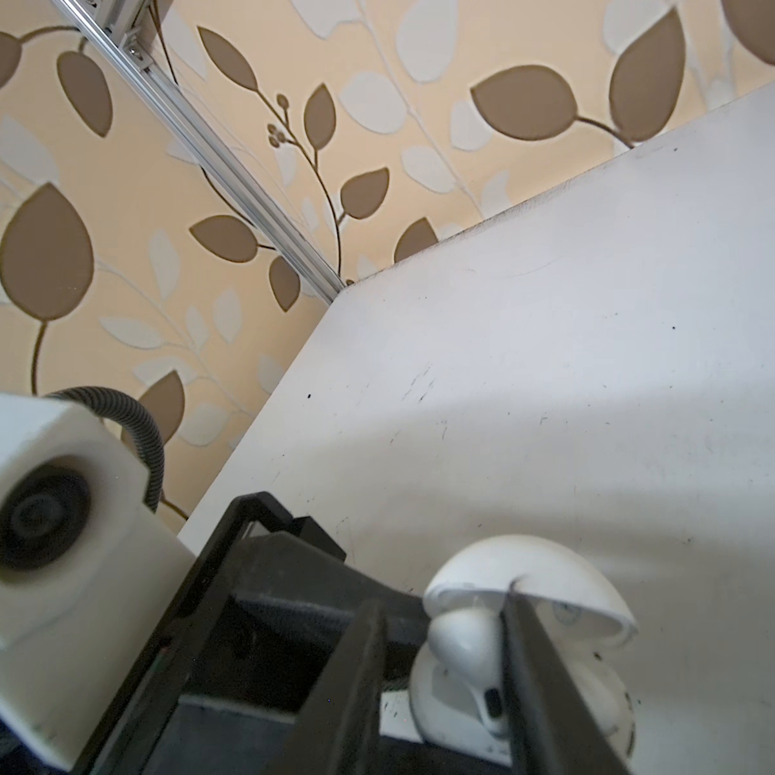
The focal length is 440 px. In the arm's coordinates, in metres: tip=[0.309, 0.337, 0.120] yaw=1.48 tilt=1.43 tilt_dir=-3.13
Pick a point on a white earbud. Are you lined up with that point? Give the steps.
White earbud: at (463, 660)
Going straight down, the gripper lands at: (622, 762)
Offset right in the picture ≈ 0.005 m, after correcting for the viewing angle (in raw pixels, the point is left of the landing spot)
Offset up in the picture ≈ -0.008 m, after correcting for the viewing angle (in raw pixels, the point is above the landing spot)
Picture right, in the arm's axes = (cos(yaw), sin(yaw)) = (cos(1.48), sin(1.48)) = (0.091, 0.996)
Picture up, in the arm's axes = (-sin(yaw), cos(yaw)) = (-0.996, 0.091)
Move = offset right * picture right + offset up * picture up = 0.005 * (0.091, 0.996) + (-0.008) * (-0.996, 0.091) = (0.008, 0.004) m
New position = tip + move = (0.309, 0.337) + (0.008, 0.004) = (0.317, 0.341) m
Distance to move = sqrt(0.008^2 + 0.004^2) = 0.009 m
Lined up (within 0.02 m)? 0.009 < 0.02, so yes
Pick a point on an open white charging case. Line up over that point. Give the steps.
Open white charging case: at (533, 569)
Going straight down, the gripper lands at: (622, 762)
Offset right in the picture ≈ 0.020 m, after correcting for the viewing angle (in raw pixels, the point is left of the landing spot)
Offset up in the picture ≈ 0.008 m
Picture right, in the arm's axes = (cos(yaw), sin(yaw)) = (cos(1.48), sin(1.48)) = (0.091, 0.996)
Picture up, in the arm's axes = (-sin(yaw), cos(yaw)) = (-0.996, 0.091)
Move = offset right * picture right + offset up * picture up = 0.020 * (0.091, 0.996) + 0.008 * (-0.996, 0.091) = (-0.006, 0.021) m
New position = tip + move = (0.309, 0.337) + (-0.006, 0.021) = (0.303, 0.358) m
Distance to move = sqrt((-0.006)^2 + 0.021^2) = 0.022 m
Lined up before the move (within 0.02 m)? 0.022 >= 0.02, so no
